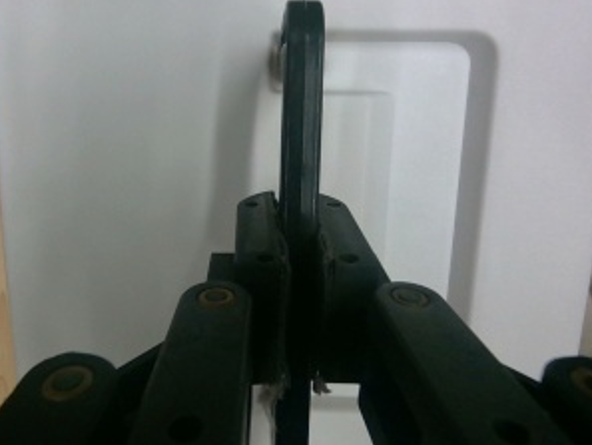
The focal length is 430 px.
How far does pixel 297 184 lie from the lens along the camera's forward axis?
88 mm

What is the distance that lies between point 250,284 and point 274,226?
19 millimetres

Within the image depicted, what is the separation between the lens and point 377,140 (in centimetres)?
17.5

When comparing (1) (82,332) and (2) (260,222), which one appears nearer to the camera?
(2) (260,222)

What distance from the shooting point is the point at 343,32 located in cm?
16.9

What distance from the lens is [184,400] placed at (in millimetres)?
53

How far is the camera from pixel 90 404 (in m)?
0.053

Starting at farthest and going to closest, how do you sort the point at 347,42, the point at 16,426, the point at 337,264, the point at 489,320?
the point at 489,320 > the point at 347,42 > the point at 337,264 > the point at 16,426

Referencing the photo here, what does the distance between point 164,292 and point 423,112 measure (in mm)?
129

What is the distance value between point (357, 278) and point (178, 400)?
4.0cm

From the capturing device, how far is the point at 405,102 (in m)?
0.175

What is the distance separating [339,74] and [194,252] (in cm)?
9.2

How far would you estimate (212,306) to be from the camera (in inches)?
2.84

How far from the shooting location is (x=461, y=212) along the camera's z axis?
7.23 inches

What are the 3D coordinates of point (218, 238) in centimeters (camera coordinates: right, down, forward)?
(-3.2, 0.7, 17.7)

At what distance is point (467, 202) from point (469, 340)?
0.126 meters

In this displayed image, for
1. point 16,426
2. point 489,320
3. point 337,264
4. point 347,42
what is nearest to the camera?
point 16,426

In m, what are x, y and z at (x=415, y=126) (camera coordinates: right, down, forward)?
(0.047, -0.038, 0.177)

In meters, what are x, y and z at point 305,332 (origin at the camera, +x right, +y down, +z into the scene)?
(0.002, 0.022, 0.089)

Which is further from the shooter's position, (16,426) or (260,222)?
(260,222)

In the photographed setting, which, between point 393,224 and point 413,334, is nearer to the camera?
point 413,334

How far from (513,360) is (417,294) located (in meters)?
0.144

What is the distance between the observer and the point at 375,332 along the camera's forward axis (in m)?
0.075
